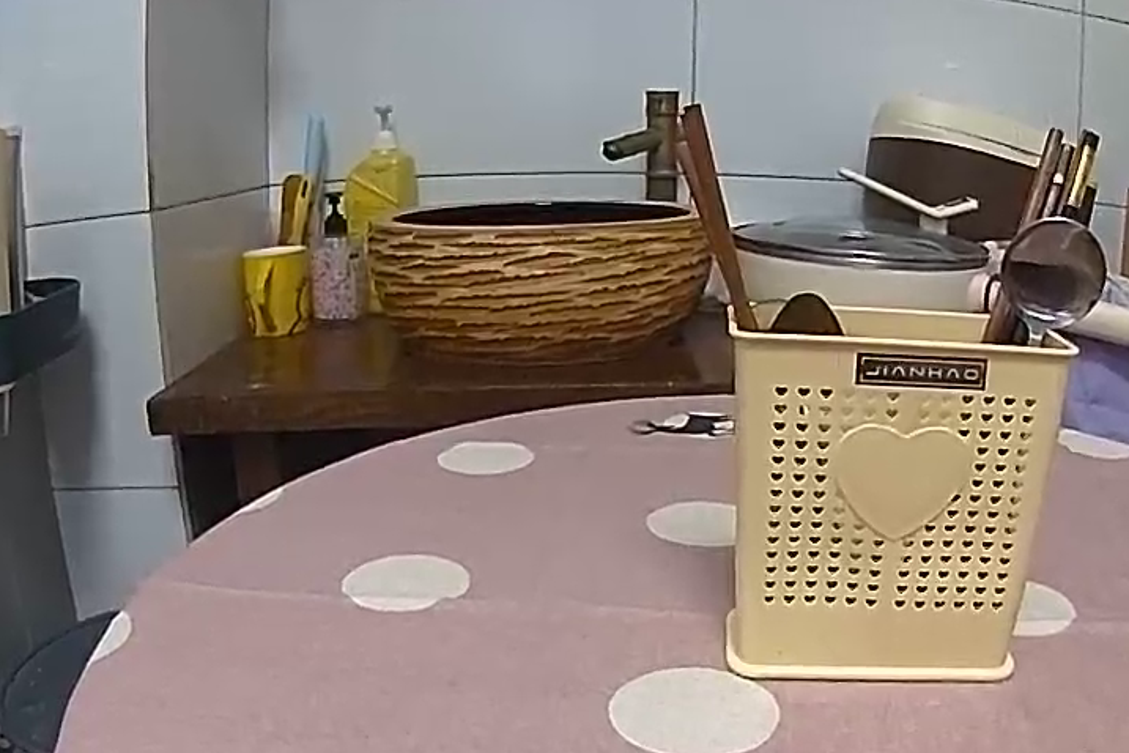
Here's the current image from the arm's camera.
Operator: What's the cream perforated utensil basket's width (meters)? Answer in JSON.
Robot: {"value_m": 0.131}
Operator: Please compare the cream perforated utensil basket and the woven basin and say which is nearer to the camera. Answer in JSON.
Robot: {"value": "cream perforated utensil basket"}
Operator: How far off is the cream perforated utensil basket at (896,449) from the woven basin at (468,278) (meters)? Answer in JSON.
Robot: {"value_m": 0.619}
